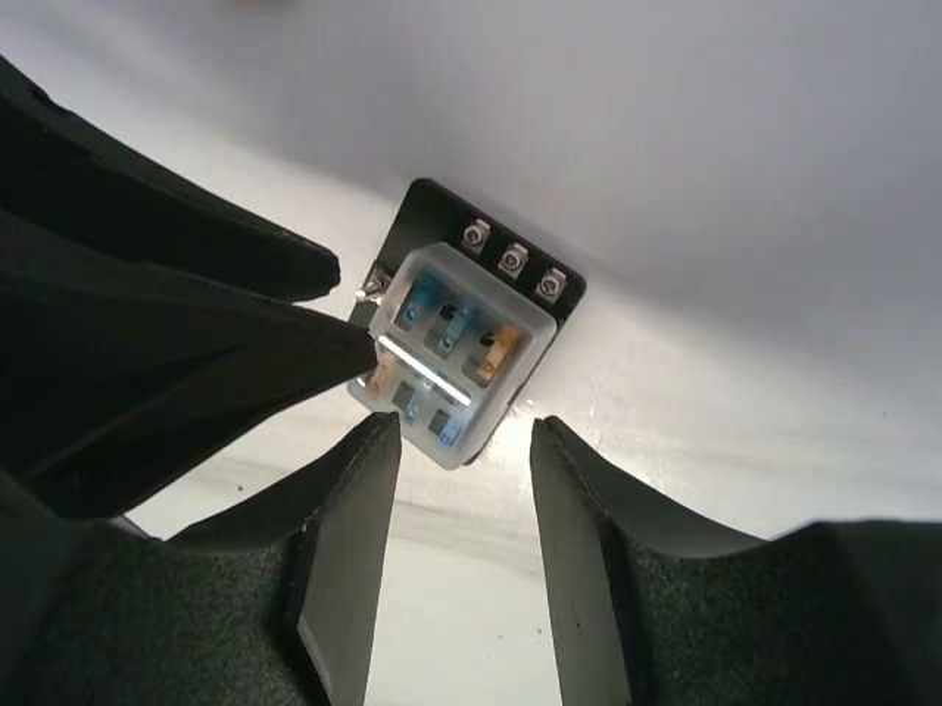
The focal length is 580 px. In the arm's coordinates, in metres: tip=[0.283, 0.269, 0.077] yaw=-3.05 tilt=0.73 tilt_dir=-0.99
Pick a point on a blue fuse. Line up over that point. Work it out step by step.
Blue fuse: at (465, 312)
Spot straight below the gripper: (511, 381)
Gap right in the picture: about -0.015 m
Gap up in the picture: about 0.021 m
Picture right, in the arm's axes = (cos(yaw), sin(yaw)) = (cos(-3.05), sin(-3.05)) = (-0.996, -0.091)
Picture up, in the arm's axes = (-sin(yaw), cos(yaw)) = (0.091, -0.996)
Move = gap right * picture right + gap up * picture up = -0.015 * (-0.996, -0.091) + 0.021 * (0.091, -0.996) = (0.017, -0.020) m
Target = tip + move = (0.283, 0.269) + (0.017, -0.020) = (0.300, 0.249) m
Distance to move = sqrt(0.017^2 + (-0.020)^2) = 0.026 m
Lined up already (within 0.02 m)? 0.026 >= 0.02, so no
